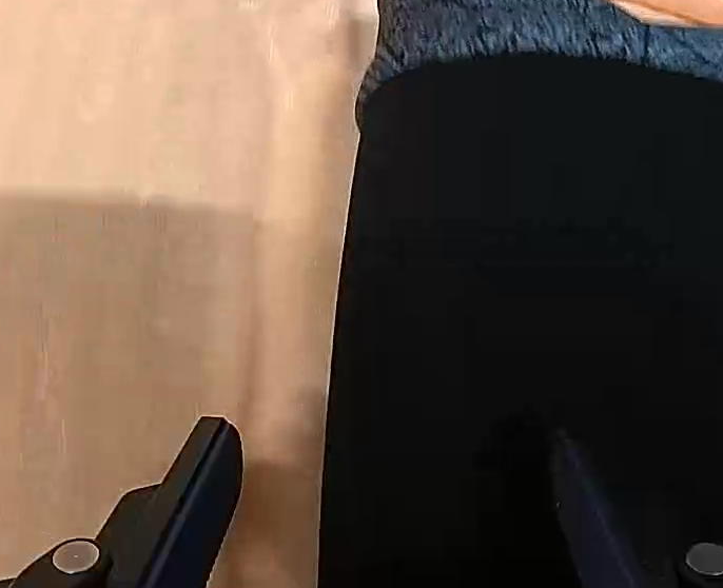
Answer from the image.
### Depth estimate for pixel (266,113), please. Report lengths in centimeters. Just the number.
16.8

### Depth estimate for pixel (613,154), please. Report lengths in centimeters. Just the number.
13.8

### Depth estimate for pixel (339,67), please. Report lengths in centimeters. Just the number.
17.6

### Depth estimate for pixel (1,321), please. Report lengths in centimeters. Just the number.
13.6

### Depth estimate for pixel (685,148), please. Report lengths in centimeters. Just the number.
14.1

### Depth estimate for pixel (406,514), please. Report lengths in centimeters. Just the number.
12.1

